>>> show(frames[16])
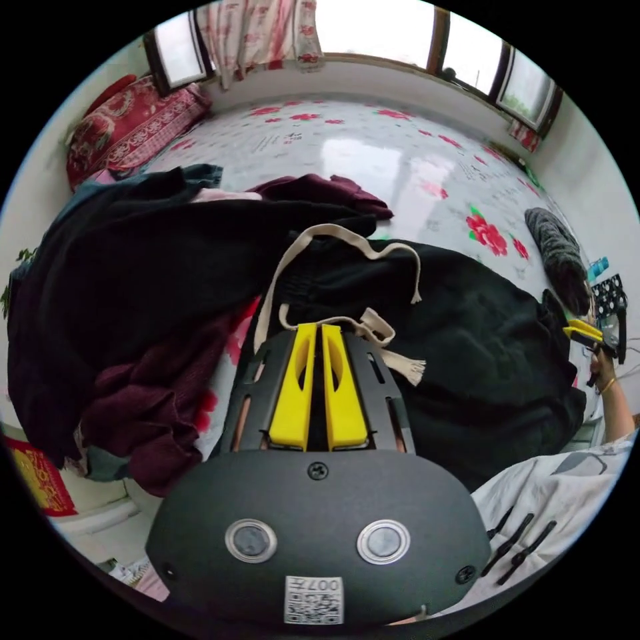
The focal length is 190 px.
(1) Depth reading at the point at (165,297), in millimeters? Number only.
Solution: 194
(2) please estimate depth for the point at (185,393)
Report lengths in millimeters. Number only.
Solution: 219
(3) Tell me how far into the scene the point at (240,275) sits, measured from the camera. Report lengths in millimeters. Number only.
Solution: 271
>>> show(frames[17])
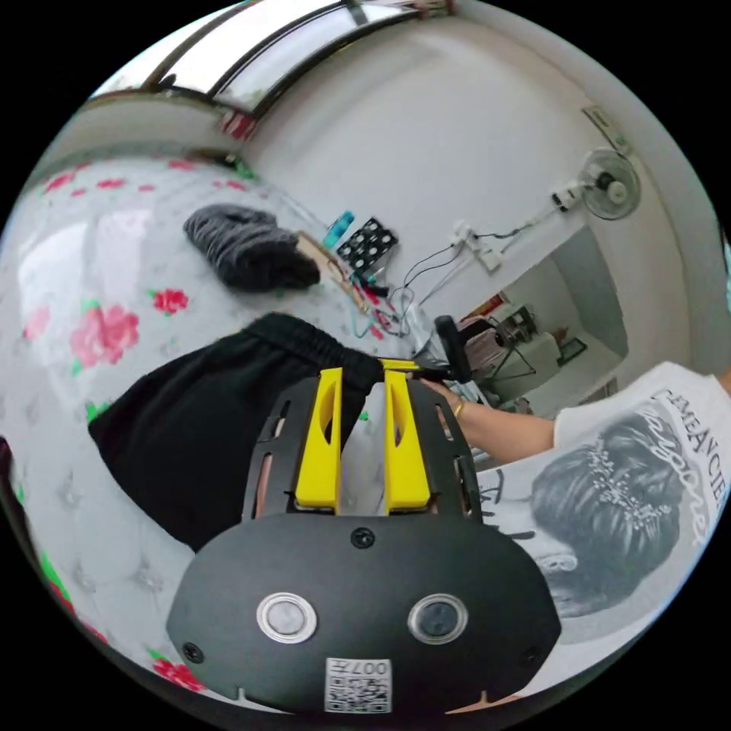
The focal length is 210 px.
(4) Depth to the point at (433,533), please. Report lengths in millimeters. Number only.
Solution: 46
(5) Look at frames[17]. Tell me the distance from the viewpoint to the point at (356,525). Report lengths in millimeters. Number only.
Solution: 48
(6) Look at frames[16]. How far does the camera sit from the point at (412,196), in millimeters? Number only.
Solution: 405
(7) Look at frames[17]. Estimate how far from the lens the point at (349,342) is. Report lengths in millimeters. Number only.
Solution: 696
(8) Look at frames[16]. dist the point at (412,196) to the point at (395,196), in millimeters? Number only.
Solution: 55
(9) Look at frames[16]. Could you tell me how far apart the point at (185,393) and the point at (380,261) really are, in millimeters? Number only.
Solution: 372
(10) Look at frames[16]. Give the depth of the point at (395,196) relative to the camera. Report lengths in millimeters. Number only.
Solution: 401
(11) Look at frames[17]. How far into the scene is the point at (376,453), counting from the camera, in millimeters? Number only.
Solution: 473
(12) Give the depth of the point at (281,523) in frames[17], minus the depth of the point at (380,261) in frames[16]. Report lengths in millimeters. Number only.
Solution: -250
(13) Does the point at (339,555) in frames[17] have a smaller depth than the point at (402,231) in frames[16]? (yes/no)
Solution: yes
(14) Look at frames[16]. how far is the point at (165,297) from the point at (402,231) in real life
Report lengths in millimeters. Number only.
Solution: 457
